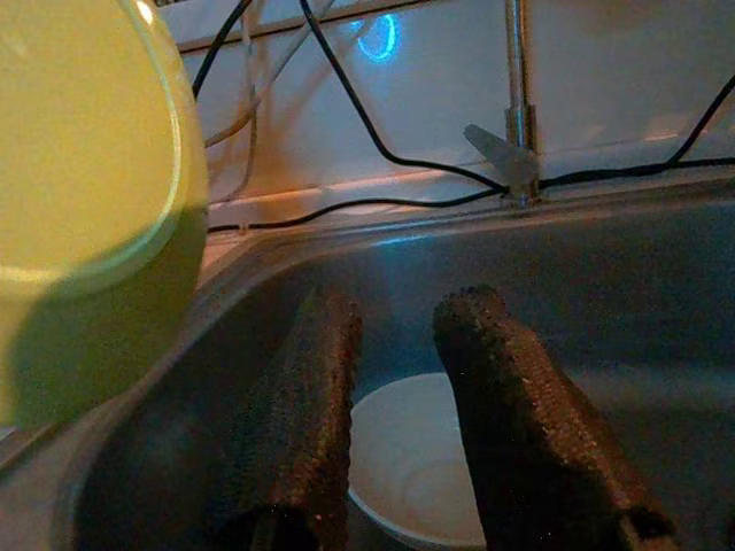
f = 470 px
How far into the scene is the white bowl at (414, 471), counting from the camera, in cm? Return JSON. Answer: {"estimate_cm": 34.3}
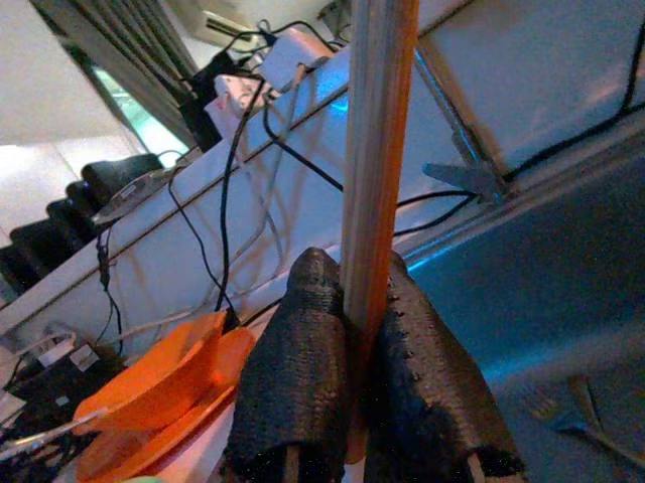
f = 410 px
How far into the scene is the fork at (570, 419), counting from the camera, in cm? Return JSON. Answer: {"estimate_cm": 36.8}
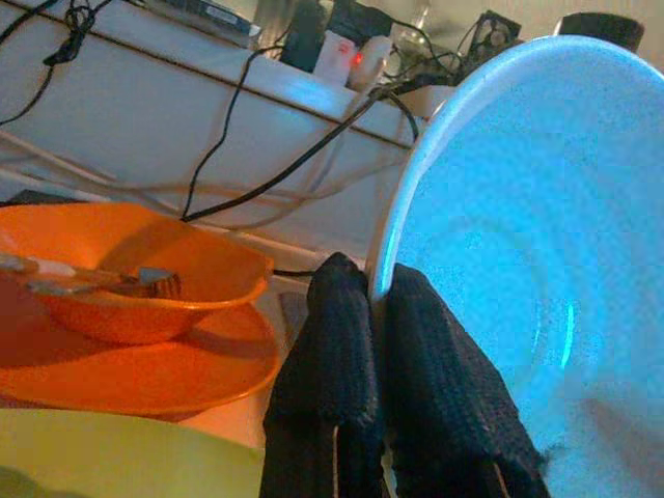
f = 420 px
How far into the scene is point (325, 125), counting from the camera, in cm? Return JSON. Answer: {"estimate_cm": 48.5}
